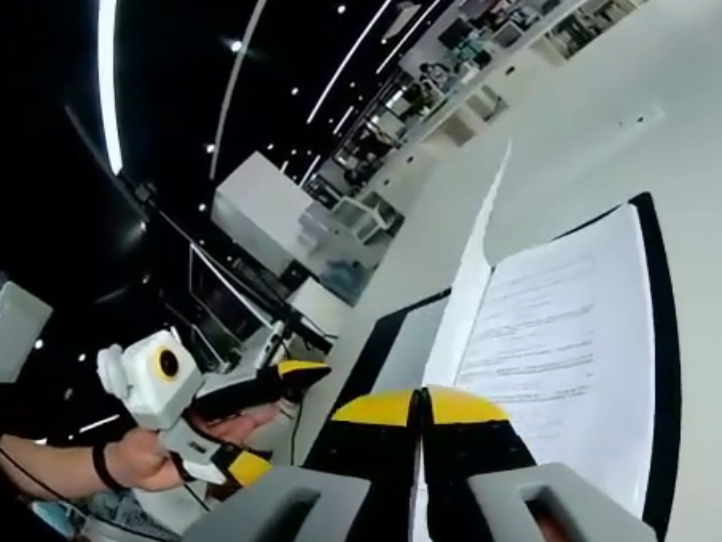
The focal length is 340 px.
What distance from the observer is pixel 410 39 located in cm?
498.3

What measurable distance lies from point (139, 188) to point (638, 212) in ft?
3.271

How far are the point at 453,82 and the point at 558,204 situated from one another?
211.60 inches

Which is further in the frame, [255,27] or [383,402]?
[255,27]

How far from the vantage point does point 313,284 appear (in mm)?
2218

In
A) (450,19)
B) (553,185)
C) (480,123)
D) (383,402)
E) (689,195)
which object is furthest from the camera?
(450,19)

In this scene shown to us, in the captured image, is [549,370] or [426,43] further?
[426,43]

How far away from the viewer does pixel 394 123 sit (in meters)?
5.213

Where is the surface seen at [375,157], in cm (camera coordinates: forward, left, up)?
(521.1, -20.3, 183.3)

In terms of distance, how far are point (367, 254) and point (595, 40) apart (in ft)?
11.236

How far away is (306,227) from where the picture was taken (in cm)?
424.8

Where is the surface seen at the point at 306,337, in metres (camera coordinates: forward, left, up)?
(0.852, 0.142, -0.171)

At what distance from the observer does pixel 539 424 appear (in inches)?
7.13

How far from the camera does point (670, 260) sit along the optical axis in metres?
0.159

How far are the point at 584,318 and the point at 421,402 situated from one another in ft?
0.567

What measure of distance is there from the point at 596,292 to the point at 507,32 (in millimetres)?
3853

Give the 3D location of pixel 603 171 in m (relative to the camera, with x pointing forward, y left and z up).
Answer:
(0.290, -0.265, 0.108)

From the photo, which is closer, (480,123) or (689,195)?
(689,195)

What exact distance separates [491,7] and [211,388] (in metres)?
5.285

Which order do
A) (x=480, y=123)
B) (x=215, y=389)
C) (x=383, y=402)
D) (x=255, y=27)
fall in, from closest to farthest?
(x=383, y=402)
(x=215, y=389)
(x=255, y=27)
(x=480, y=123)

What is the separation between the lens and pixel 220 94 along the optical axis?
327.6cm

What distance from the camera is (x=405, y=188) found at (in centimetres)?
288.9

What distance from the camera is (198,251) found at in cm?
63.3
